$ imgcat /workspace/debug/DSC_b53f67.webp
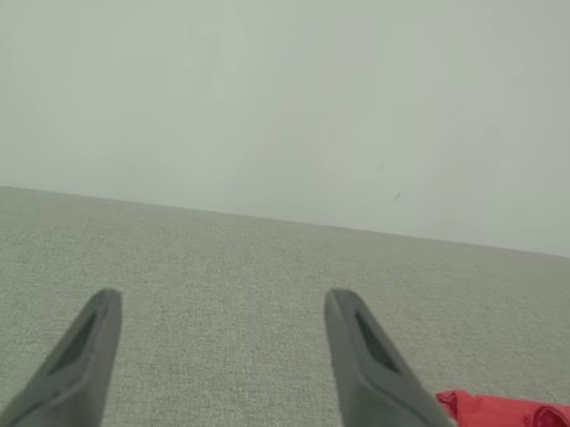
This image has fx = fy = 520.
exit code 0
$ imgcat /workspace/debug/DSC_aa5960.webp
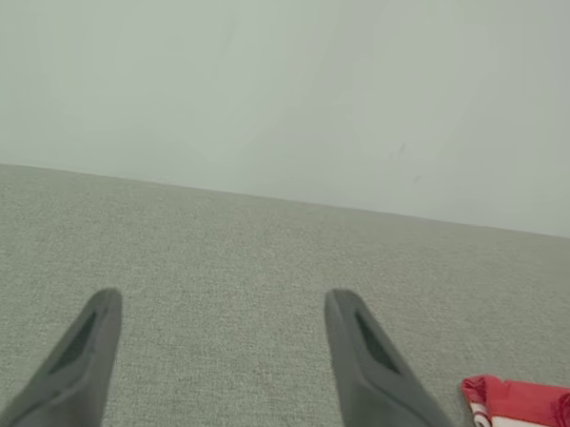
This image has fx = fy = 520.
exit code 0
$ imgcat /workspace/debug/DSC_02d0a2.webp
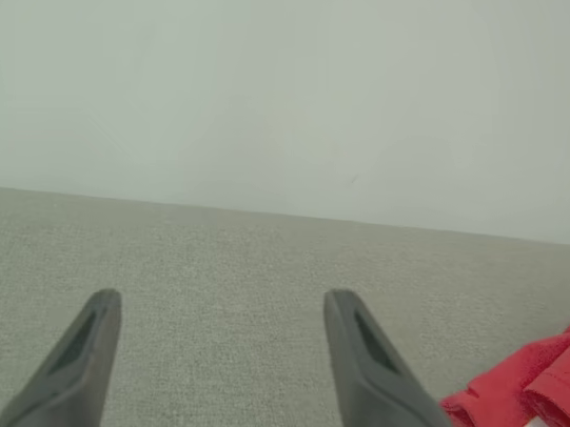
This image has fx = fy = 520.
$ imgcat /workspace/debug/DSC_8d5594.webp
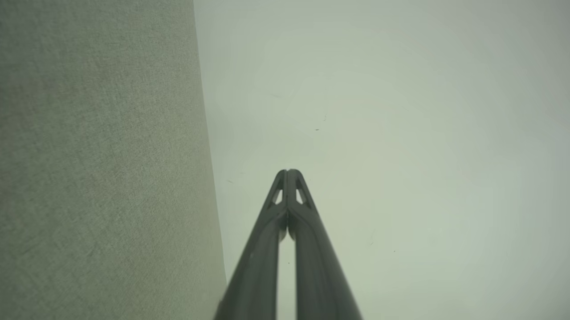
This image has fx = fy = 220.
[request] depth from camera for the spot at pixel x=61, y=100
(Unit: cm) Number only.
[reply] 12
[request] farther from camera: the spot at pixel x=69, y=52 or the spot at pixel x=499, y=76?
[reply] spot at pixel x=499, y=76
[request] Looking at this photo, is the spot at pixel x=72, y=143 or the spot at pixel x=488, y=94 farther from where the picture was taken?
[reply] spot at pixel x=488, y=94
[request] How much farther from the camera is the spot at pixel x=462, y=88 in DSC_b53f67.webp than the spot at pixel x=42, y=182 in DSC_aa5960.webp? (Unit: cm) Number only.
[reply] 22
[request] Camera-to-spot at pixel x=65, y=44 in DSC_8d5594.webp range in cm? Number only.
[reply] 12
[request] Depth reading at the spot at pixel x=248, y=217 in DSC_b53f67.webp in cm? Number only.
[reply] 48
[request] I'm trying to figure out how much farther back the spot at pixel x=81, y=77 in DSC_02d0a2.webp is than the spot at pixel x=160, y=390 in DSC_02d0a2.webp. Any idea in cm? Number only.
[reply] 27
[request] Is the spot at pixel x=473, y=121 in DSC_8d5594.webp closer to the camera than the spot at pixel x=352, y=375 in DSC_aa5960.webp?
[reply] no
